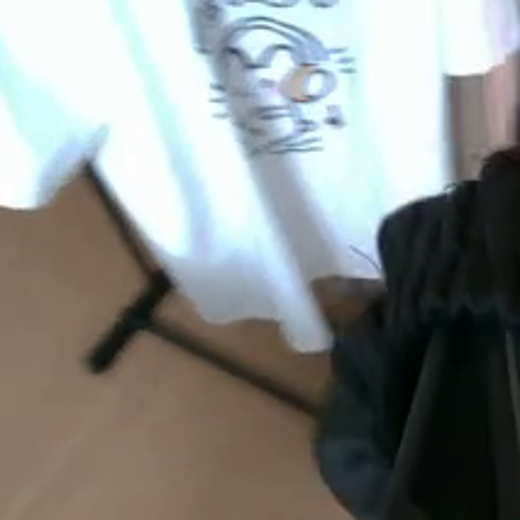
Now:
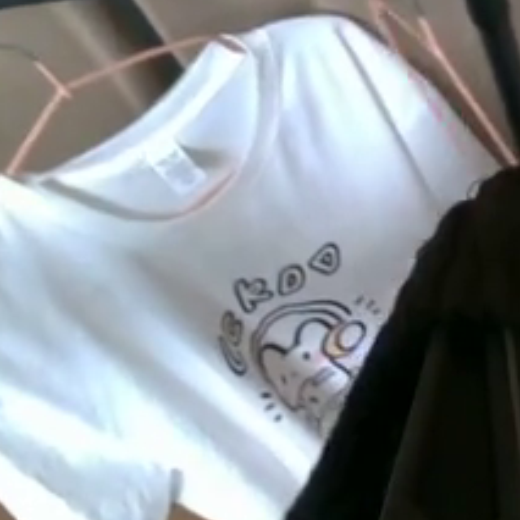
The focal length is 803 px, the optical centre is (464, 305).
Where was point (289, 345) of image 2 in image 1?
[253, 62]
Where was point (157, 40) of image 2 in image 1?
out of view
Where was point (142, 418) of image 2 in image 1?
[96, 52]
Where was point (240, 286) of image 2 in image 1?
out of view
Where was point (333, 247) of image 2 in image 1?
out of view
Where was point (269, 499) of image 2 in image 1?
[183, 197]
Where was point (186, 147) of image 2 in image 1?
out of view
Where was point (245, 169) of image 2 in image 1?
out of view
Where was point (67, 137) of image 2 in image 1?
out of view
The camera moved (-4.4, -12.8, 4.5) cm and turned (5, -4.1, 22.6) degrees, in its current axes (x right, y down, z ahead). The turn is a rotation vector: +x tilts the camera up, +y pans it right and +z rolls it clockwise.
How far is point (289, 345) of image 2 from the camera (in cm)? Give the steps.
Same point in image 1: (253, 62)
Lens distortion: small
Without the rotation = (253, 62) rotated by (-5, 4.1, -22.6) degrees = (255, 223)
Shift in y = 223 - 345 = -122 px
Pixels from centre = 223 - 305 = -82 px
Depth = (focal length · move down - pixels from centre · move ahead) / shift = (803 · (-12.8) - (-82) · 4.5) / (-122) = (-10278.4 - (-369)) / (-122) = -9909.4 / (-122) = 81.2 cm
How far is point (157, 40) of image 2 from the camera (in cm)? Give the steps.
Same point in image 1: out of view, so can't triangulate
Depth by eye ≈ 73.3 cm
